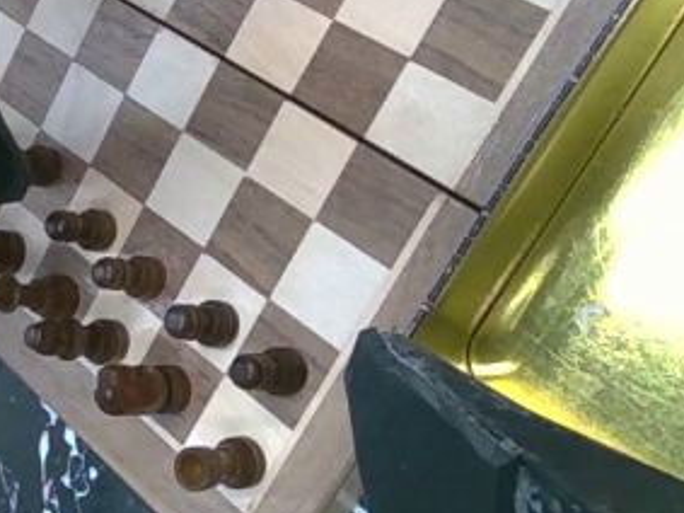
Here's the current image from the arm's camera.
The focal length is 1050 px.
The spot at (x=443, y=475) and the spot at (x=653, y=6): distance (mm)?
202
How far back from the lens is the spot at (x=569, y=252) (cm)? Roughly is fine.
33
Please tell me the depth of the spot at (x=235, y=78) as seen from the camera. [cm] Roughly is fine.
36
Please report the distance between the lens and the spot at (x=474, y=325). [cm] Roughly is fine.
33
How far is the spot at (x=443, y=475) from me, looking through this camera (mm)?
114
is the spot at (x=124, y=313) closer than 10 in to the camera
no
